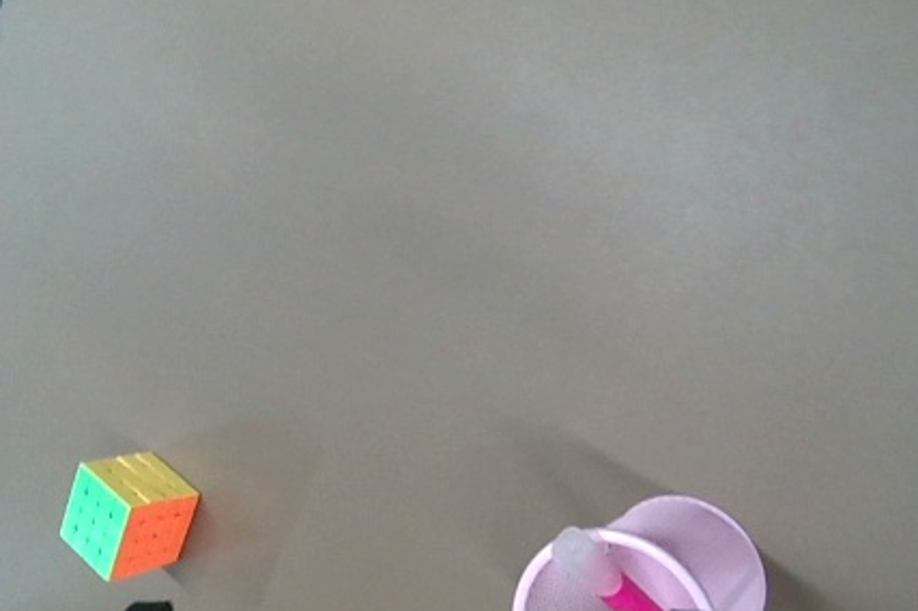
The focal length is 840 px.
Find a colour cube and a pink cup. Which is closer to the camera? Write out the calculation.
Colour cube: at (130, 515), depth ≈ 54.5 cm
Pink cup: at (691, 538), depth ≈ 36.9 cm
Compare the depths: 36.9 < 54.5
Closer: pink cup
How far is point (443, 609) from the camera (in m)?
0.49
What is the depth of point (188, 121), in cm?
59.1
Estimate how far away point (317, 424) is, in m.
0.54
